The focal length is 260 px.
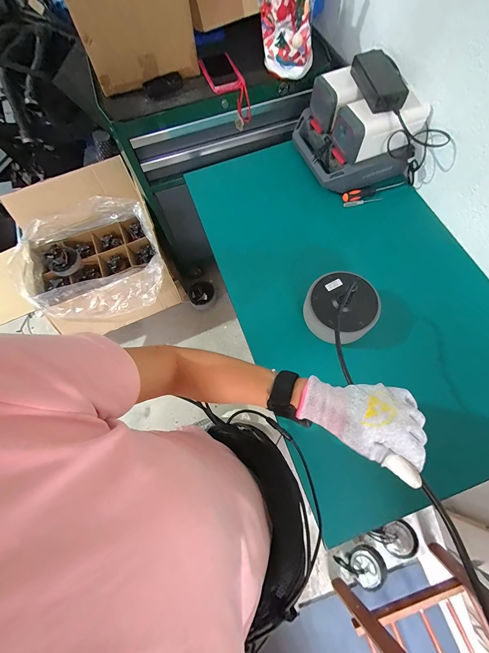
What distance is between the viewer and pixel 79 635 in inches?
4.40

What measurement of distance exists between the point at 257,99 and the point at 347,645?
1867mm

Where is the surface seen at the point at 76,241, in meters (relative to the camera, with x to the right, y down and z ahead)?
(-0.778, -0.394, 1.225)

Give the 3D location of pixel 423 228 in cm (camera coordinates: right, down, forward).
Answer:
(49.3, -26.9, 72.6)

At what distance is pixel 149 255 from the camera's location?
1174 millimetres

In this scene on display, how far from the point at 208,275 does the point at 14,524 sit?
4.622 feet

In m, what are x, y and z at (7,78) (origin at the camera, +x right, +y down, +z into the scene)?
(-0.925, -0.967, 1.032)

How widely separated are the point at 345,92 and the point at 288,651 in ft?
6.162

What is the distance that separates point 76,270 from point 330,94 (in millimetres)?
1088

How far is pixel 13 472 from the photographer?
4.81 inches

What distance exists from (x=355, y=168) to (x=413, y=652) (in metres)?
1.613

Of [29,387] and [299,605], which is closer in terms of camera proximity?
[29,387]

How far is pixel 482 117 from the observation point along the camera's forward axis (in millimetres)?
545

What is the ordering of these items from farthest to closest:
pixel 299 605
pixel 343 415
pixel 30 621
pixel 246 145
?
pixel 299 605 → pixel 246 145 → pixel 343 415 → pixel 30 621

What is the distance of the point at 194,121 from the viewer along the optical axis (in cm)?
76.8

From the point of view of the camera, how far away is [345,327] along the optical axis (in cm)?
53.0

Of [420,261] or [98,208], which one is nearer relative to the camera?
[420,261]

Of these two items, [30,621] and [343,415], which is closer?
[30,621]

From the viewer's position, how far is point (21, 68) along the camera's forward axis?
98.5 centimetres

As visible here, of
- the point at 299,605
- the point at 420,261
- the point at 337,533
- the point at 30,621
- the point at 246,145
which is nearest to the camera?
the point at 30,621

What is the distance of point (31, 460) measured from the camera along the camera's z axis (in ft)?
0.421

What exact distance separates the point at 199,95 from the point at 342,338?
0.761 meters

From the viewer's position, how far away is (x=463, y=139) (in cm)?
59.3
